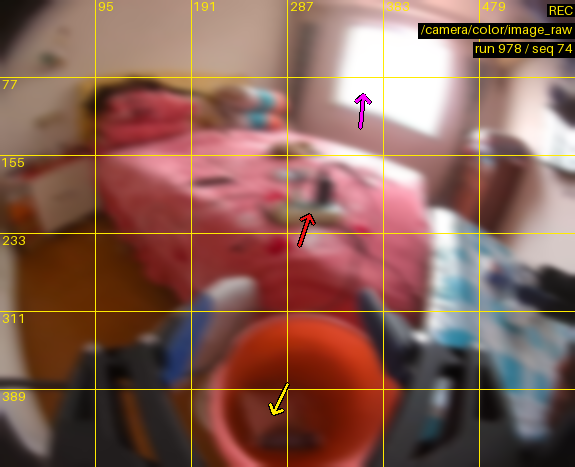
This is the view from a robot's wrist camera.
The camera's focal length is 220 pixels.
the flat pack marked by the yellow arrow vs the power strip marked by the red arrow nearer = the flat pack
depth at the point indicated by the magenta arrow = 238 centimetres
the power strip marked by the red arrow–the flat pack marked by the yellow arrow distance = 43 centimetres
